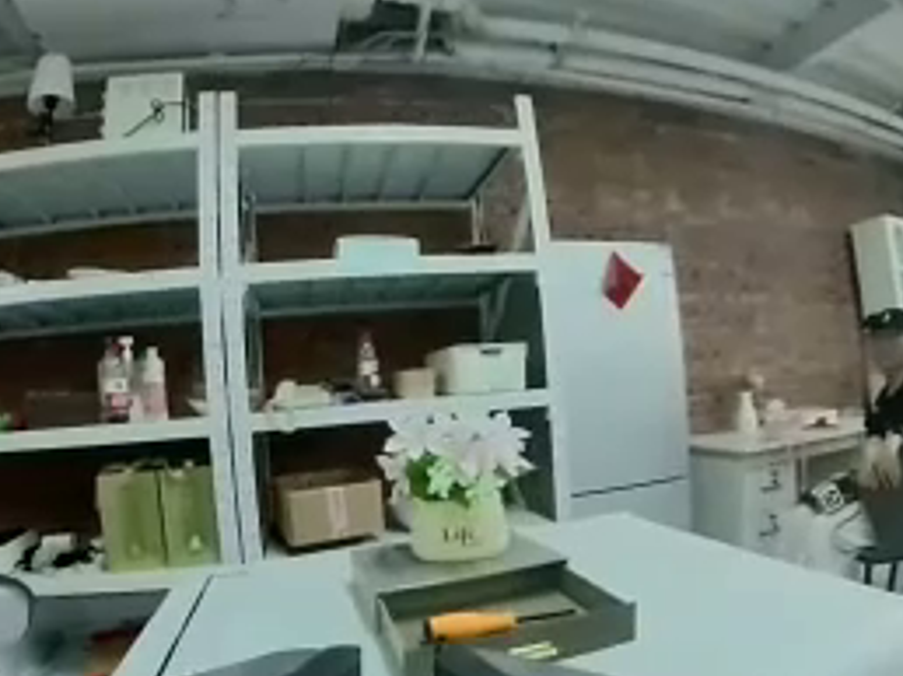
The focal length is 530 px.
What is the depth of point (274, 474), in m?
2.022
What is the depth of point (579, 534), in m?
0.874
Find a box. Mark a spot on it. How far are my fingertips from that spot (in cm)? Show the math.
Where the fingertips would meet: pixel (364, 642), depth: about 10.7 cm
Box: pixel (327, 506), depth: about 146.6 cm
Forward = object depth - fingertip depth = 146.6 - 10.7 = 135.9 cm
Right of the fingertips: about -19.0 cm
Down from the fingertips: about 26.3 cm
Straight-line distance = sqrt(forward^2 + right^2 + down^2) = sqrt(135.9^2 + (-19.0)^2 + 26.3^2) = 139.7 cm
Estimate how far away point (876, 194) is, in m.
2.812
